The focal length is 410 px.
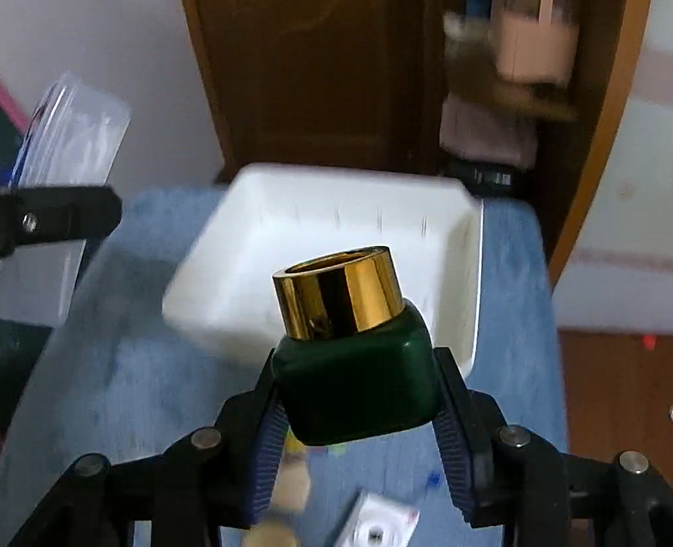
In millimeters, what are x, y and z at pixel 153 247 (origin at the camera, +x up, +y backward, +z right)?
(36, -575, -278)

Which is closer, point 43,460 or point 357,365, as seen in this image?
point 357,365

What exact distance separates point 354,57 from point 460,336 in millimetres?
1146

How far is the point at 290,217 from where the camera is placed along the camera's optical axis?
1.878ft

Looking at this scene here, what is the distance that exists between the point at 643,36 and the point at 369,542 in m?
0.789

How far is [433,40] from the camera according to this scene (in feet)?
3.625

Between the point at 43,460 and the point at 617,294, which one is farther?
the point at 617,294

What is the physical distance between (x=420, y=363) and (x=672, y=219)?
1001 mm

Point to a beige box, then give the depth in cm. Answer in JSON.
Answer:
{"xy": [292, 487], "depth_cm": 32.7}

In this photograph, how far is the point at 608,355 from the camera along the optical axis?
3.389 feet

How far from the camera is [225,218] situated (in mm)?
493

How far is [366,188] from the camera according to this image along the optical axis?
19.66 inches

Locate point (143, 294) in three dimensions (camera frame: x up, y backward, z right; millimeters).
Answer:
(-30, -519, -265)

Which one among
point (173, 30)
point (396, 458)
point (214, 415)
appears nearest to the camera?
point (396, 458)

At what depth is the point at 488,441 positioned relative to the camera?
7.0cm

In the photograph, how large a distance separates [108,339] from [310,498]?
0.329 m

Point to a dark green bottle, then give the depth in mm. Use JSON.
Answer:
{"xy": [355, 381], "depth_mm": 87}

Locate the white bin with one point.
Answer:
(336, 242)

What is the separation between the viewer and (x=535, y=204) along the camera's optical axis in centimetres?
100.6

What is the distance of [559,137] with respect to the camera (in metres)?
0.808
